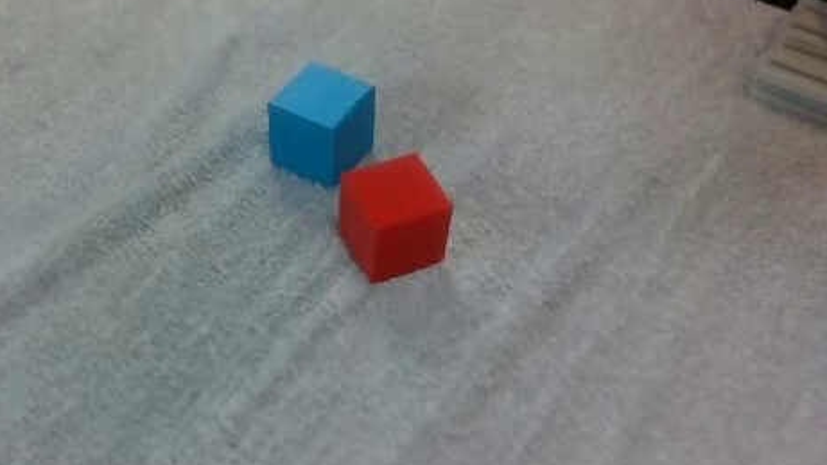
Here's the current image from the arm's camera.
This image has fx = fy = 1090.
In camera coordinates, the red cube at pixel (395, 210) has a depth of 48.4 cm.
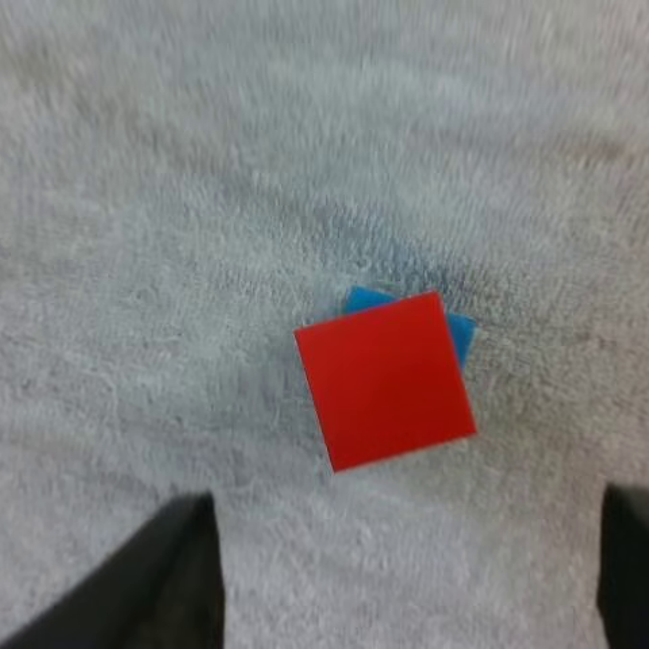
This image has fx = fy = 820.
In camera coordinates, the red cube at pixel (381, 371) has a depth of 21.8 cm.
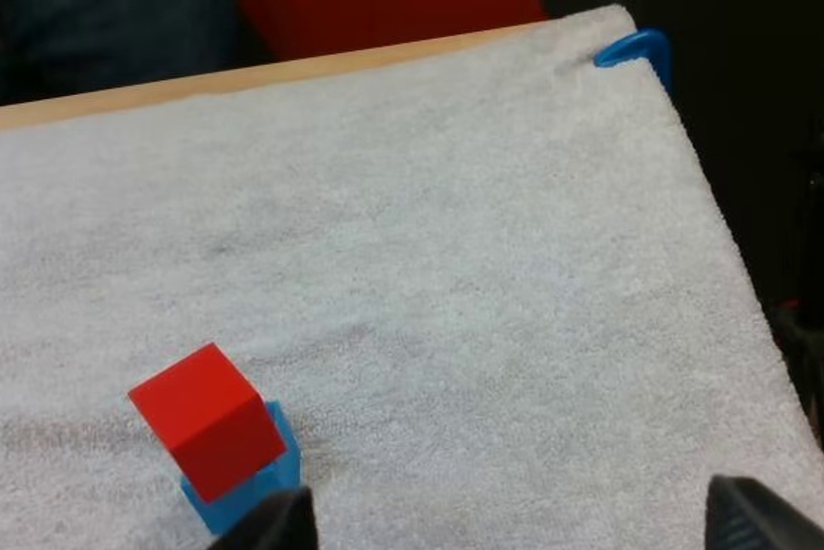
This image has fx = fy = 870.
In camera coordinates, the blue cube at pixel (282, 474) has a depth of 37.4 cm.
